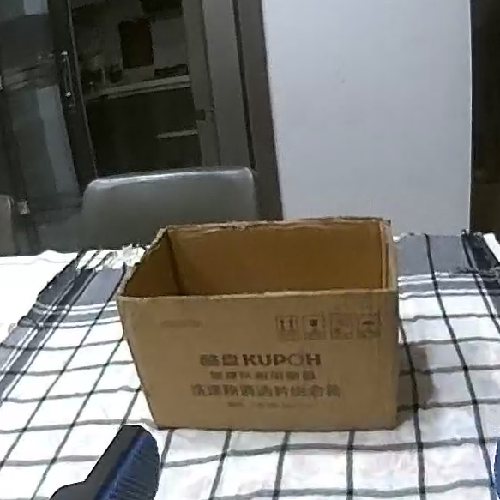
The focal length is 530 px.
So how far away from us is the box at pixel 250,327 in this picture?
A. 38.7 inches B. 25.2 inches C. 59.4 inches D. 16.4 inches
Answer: D
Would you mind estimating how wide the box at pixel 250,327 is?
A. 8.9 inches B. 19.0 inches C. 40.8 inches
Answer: A
